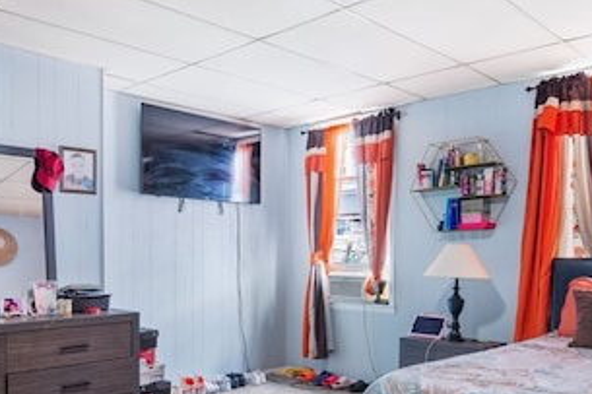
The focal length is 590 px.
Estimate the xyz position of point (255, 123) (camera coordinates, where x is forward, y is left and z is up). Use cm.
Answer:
(573, 39, 68)

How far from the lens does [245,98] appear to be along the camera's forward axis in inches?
191

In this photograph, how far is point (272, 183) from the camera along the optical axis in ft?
19.1

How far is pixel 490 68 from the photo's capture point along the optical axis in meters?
4.09

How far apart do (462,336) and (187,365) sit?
7.51 ft

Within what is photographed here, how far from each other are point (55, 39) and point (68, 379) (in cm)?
201

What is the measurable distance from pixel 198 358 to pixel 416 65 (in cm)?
295

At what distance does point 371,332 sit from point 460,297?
1.03 meters

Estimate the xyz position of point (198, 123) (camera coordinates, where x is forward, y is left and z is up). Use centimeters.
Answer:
(514, 83, 61)

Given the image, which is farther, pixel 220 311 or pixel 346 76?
pixel 220 311

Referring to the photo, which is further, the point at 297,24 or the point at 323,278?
the point at 323,278

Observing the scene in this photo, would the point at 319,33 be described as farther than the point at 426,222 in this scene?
No

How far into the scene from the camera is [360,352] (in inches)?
204

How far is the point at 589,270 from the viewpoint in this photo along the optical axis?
148 inches

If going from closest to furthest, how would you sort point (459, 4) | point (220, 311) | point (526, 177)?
point (459, 4)
point (526, 177)
point (220, 311)

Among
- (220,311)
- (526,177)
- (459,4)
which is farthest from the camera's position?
(220,311)

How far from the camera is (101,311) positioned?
3.65 m

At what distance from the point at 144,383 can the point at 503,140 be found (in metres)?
3.07

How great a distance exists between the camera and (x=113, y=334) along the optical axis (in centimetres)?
356

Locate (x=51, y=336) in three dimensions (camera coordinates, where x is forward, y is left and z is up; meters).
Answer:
(3.27, 1.39, -0.80)

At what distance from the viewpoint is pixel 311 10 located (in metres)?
3.16

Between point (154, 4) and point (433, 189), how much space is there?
8.47ft

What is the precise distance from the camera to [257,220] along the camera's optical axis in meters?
5.63
